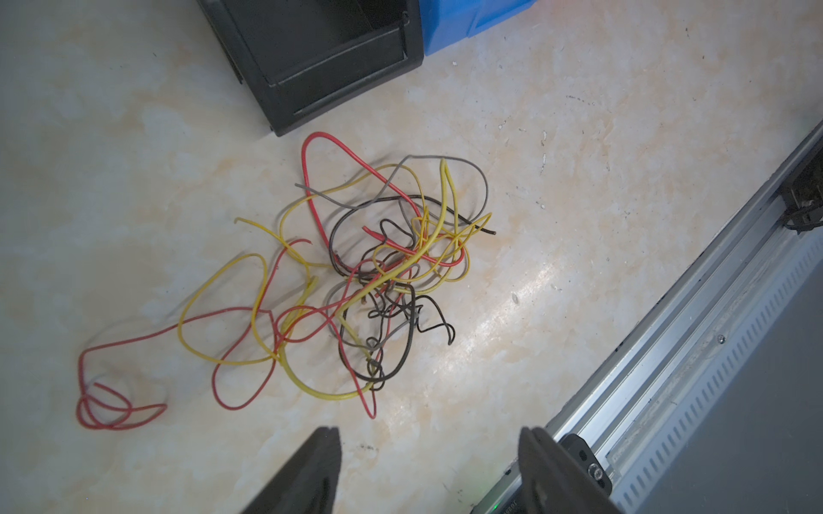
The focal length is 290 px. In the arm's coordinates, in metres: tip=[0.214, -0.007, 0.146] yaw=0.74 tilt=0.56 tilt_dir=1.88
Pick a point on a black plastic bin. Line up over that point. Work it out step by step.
Black plastic bin: pixel (301, 68)
Spot straight below the gripper: (377, 347)
Gap right in the image: about -0.052 m
Gap up in the image: about 0.169 m
Image right, in the arm's axes = (cos(yaw), sin(yaw)) = (cos(0.74), sin(0.74)) = (0.738, 0.674)
Image up, in the arm's axes = (-sin(yaw), cos(yaw)) = (-0.674, 0.738)
Move = gap right * image right + gap up * image up = -0.052 * (0.738, 0.674) + 0.169 * (-0.674, 0.738) = (-0.152, 0.090) m
New position = tip + move = (0.214, -0.007) + (-0.152, 0.090) = (0.062, 0.083) m
Distance to move = sqrt((-0.152)^2 + 0.090^2) = 0.177 m
Lined up to begin with (within 0.02 m)? 0.177 >= 0.02, so no
